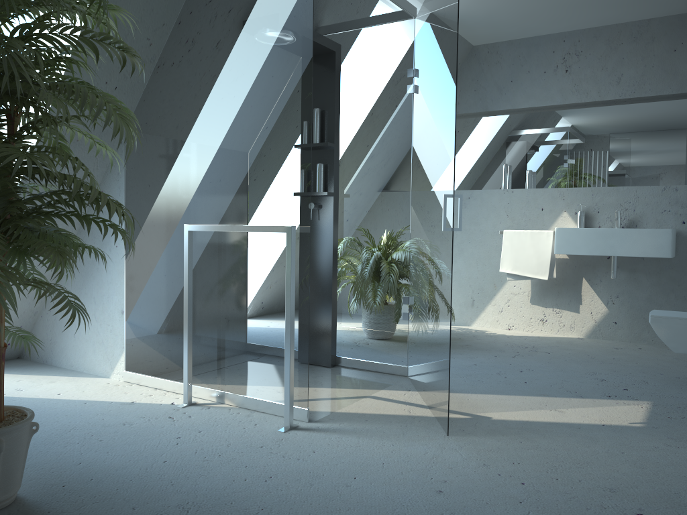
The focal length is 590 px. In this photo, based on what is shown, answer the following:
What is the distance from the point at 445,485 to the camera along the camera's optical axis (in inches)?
78.3

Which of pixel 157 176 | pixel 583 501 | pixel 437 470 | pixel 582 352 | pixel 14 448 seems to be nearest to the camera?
pixel 14 448

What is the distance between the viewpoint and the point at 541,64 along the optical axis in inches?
196

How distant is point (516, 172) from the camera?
17.2ft

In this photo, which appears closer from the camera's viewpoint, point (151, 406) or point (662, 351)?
point (151, 406)

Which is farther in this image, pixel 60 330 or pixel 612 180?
pixel 612 180

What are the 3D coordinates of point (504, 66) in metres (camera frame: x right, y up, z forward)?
(1.39, 1.65, 5.14)

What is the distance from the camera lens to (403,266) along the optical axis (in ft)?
11.3

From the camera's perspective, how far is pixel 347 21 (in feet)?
11.8

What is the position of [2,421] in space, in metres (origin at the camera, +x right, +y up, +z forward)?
(-1.03, -0.50, 1.80)

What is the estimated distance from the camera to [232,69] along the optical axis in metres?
2.78

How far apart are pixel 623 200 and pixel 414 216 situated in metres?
2.27

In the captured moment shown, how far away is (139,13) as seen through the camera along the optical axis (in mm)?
2810

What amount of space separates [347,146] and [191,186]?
1089 mm

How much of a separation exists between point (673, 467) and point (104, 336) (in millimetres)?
2810

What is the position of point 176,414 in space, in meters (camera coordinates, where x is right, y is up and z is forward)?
(-0.76, -0.71, 2.69)

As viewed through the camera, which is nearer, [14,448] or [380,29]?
[14,448]

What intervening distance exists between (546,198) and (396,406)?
2.83 metres

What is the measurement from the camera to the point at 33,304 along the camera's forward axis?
11.7 ft

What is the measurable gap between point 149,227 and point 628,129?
378 cm

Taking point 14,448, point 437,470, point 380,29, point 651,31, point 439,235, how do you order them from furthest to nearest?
1. point 651,31
2. point 380,29
3. point 439,235
4. point 437,470
5. point 14,448

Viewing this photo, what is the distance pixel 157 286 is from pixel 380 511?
5.89 ft

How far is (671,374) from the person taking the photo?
363 centimetres
